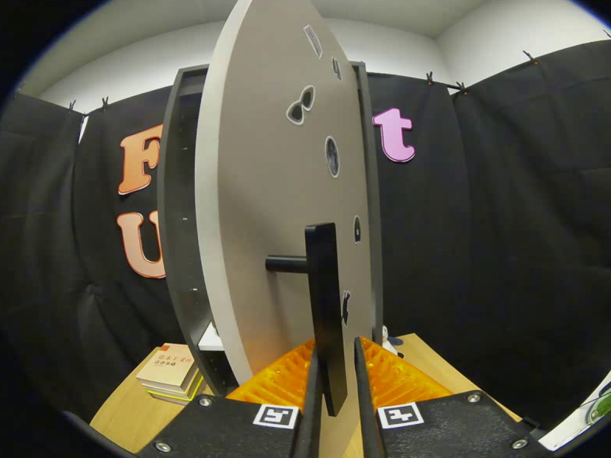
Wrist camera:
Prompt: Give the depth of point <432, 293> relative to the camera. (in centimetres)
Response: 87.8 cm, roughly.

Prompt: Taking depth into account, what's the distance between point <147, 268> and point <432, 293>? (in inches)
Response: They're about 45.6 in apart.

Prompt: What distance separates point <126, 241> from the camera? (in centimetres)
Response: Maybe 89.3 cm.

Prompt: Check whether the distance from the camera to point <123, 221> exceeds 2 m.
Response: Nope.

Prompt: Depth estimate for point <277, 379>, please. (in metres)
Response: 0.094 m from the camera.

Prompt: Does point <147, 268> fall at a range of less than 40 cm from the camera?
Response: Nope.

